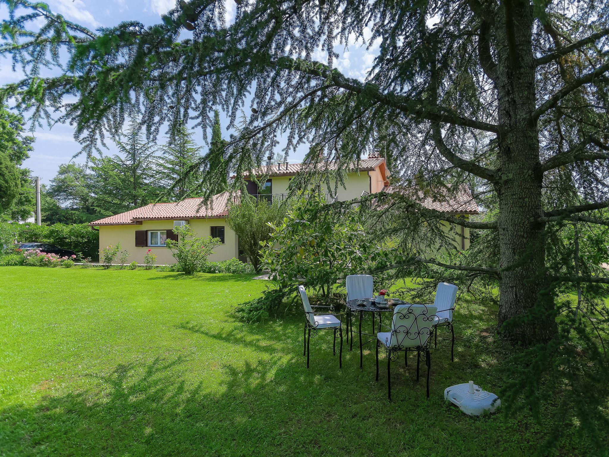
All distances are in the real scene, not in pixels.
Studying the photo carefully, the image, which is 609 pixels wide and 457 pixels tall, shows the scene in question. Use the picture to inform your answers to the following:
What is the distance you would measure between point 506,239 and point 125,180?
35.5 m

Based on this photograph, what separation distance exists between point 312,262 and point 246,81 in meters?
3.94

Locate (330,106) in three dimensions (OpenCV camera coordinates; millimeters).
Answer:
(404, -1921, 4930)

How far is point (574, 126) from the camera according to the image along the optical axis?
4.73 meters

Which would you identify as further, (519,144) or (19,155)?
(19,155)

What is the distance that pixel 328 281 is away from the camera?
239 inches

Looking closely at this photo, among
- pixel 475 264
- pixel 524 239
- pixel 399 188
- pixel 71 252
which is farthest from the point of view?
pixel 71 252

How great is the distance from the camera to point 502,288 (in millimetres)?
4785

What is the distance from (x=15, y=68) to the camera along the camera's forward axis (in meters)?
2.63

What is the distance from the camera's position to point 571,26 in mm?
4984

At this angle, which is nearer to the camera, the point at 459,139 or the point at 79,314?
the point at 459,139

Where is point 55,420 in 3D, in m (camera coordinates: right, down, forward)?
(-2.45, 1.89, 3.10)

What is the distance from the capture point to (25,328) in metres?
5.96

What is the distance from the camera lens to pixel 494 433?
290cm

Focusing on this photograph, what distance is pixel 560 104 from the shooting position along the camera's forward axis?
15.3 feet

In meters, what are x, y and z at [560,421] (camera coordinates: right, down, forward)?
(1.25, 0.94, 1.53)

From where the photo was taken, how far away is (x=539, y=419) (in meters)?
1.62

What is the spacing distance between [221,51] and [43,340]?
18.5ft

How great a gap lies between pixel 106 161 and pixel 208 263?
922 inches

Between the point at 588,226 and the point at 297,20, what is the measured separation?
4.70m

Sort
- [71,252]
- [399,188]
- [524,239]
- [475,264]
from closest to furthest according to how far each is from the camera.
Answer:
1. [524,239]
2. [399,188]
3. [475,264]
4. [71,252]

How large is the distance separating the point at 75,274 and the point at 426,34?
16.2 metres

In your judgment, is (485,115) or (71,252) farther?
(71,252)
